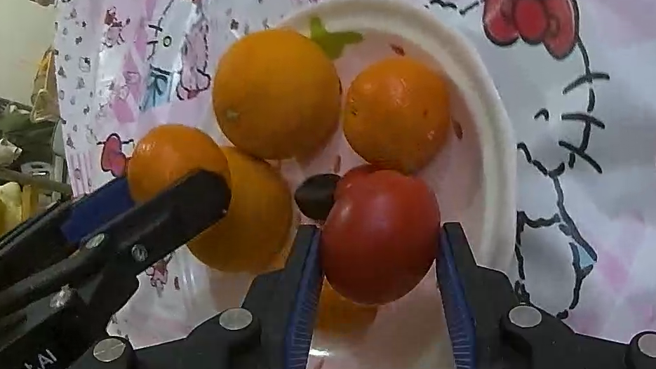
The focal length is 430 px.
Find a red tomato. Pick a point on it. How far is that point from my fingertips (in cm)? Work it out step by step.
Where the fingertips would meet: pixel (382, 247), depth ~ 12.9 cm
Red tomato: pixel (381, 235), depth ~ 10.8 cm
Forward = object depth - fingertip depth = 10.8 - 12.9 = -2.1 cm
Right of the fingertips ~ -0.1 cm
Down from the fingertips ~ -0.9 cm
Distance = sqrt(forward**2 + right**2 + down**2) = sqrt((-2.1)**2 + (-0.1)**2 + (-0.9)**2) = 2.3 cm
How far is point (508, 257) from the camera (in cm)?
12.4
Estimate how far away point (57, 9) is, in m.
0.396
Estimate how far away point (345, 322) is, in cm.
16.6
